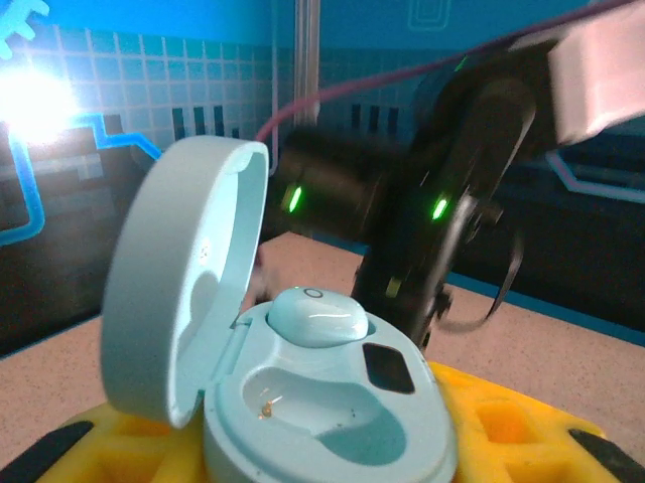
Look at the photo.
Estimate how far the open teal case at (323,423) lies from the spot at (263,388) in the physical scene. around 1.0 centimetres
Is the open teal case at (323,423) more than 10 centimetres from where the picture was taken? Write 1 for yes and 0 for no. 0
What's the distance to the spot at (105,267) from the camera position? around 62.0 centimetres
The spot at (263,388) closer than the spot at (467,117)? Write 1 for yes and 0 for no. 1
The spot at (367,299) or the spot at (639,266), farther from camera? the spot at (639,266)
